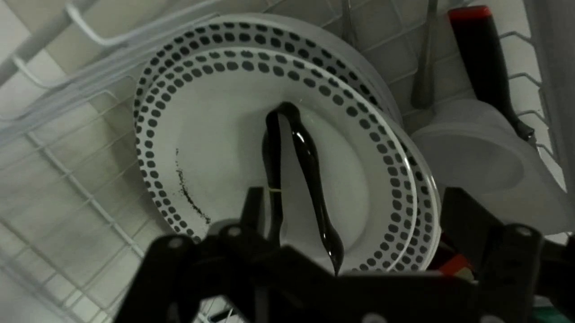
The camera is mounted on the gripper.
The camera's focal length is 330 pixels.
nearer of point (445, 200) and point (199, 130) ... point (445, 200)
nearer of point (202, 73) and point (102, 274) ... point (202, 73)
camera range to point (179, 44) ... 25 centimeters
measured depth of point (298, 161) ... 28 centimeters
point (324, 201) camera distance ... 28 centimeters
point (202, 73) distance from point (298, 161) ... 10 centimeters
3D distance between point (179, 44) and point (445, 200) ... 22 centimeters
